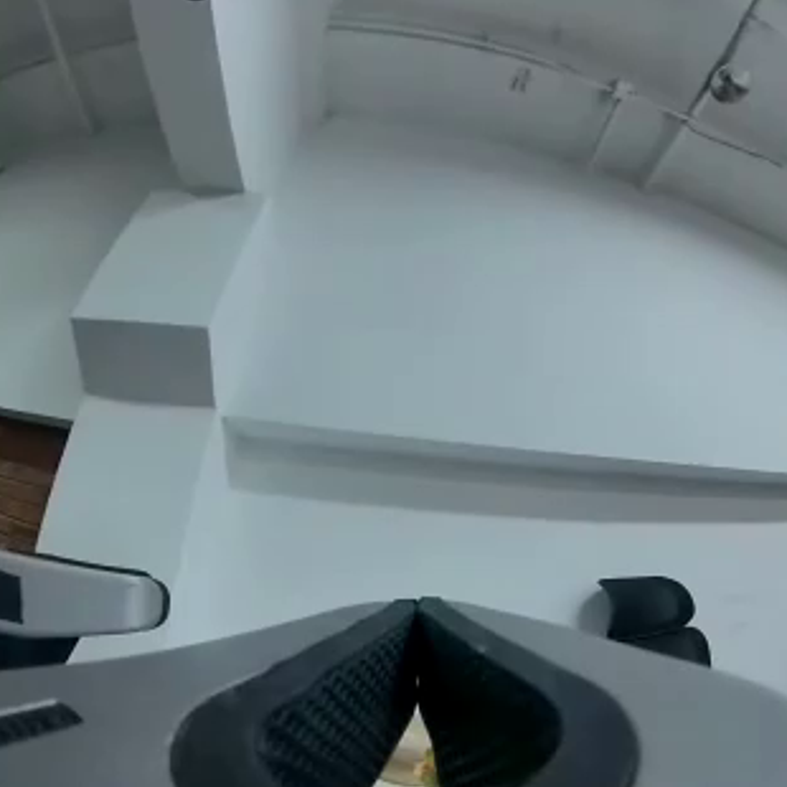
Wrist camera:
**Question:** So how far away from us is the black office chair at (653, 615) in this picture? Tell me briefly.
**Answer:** The black office chair at (653, 615) has a depth from the camera of 892 mm.

